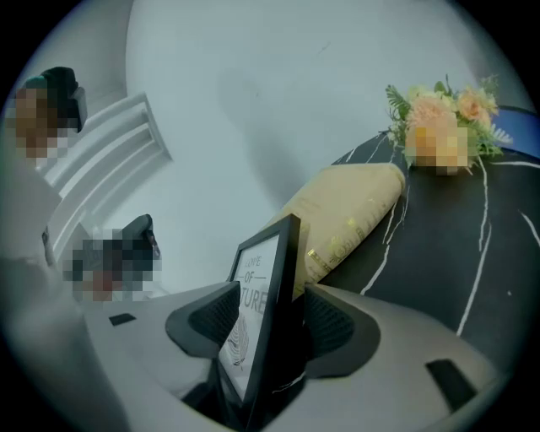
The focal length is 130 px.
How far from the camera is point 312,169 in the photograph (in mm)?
507

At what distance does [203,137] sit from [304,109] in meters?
0.605

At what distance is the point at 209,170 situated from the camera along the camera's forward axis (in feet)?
2.800

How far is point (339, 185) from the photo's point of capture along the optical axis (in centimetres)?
15.8

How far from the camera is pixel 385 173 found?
0.107 meters

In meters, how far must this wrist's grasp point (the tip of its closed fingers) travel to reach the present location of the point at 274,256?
0.023

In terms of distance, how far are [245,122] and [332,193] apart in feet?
1.781

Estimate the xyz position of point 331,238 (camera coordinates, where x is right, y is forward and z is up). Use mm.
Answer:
(57, 114, -19)

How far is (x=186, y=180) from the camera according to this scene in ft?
3.558

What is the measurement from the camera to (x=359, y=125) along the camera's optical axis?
0.303 metres

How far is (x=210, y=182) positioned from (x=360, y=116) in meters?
1.037

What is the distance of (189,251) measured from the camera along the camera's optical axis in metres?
1.000

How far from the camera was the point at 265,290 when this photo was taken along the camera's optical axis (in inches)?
4.73

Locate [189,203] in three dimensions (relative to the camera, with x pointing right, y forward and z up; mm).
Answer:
(-758, 1071, 141)

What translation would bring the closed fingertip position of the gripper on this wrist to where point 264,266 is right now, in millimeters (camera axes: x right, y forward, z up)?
(0, 23, 3)

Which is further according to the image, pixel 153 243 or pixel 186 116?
pixel 186 116

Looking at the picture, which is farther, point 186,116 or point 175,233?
point 175,233

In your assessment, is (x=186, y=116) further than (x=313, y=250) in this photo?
Yes

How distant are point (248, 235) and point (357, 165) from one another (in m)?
1.213

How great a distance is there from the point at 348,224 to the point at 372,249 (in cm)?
3.8

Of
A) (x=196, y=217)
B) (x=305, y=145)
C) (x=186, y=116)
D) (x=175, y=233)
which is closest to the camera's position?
(x=305, y=145)

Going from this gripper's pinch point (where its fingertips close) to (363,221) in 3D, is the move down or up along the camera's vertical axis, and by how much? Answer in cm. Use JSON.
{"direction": "up", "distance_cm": 5.0}

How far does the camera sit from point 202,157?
78.4cm

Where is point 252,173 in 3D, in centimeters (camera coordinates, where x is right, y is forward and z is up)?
(-10.2, 69.4, 25.7)

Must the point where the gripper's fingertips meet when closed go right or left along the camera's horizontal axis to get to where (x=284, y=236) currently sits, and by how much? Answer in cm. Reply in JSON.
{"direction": "right", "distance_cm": 2.0}

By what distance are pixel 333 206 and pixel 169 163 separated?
58.04 inches

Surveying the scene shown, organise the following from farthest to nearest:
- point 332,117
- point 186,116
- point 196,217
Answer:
point 196,217
point 186,116
point 332,117
